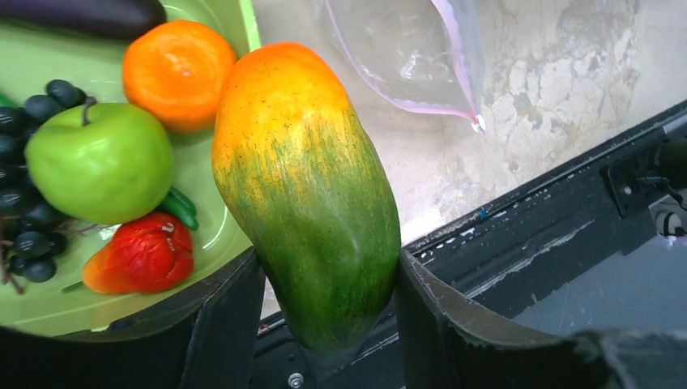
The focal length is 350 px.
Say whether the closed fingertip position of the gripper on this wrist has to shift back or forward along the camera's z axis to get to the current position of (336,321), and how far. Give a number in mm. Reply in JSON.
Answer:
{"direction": "back", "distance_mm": 22}

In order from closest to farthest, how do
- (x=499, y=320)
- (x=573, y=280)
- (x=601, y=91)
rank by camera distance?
(x=499, y=320) < (x=573, y=280) < (x=601, y=91)

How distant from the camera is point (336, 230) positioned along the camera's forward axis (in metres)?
0.11

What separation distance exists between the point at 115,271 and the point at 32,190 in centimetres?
7.4

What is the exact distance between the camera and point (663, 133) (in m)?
0.47

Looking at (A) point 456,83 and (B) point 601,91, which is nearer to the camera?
(A) point 456,83

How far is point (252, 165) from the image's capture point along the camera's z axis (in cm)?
11.3

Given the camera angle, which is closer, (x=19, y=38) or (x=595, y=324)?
(x=19, y=38)

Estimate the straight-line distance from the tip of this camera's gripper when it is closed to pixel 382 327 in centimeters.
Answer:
22.4

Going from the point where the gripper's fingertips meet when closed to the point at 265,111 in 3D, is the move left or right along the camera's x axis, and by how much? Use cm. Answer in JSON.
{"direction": "left", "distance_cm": 2.0}

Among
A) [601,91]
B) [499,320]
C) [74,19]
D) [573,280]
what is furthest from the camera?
[601,91]

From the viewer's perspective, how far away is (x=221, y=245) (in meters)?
0.30

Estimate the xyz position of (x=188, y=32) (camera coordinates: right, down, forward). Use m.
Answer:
(-0.115, -0.118, 0.250)

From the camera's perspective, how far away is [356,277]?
0.12m

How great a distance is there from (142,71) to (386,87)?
0.712 feet

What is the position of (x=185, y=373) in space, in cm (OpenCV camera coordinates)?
(-3.3, 3.6, 7.0)

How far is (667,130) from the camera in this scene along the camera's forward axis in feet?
1.54

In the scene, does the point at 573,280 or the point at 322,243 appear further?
the point at 573,280

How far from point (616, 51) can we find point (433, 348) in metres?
0.54

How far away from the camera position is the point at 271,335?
12.38 inches

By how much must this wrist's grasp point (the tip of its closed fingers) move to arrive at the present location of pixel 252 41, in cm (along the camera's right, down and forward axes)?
(-5.9, -13.1, 9.1)

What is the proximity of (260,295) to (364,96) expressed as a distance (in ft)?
0.86

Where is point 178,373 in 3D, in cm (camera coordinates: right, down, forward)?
(-3.3, 3.5, 6.8)

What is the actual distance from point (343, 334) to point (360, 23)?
31.3cm

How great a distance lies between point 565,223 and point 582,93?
164 millimetres

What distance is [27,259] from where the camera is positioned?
243 millimetres

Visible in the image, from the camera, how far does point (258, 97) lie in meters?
0.12
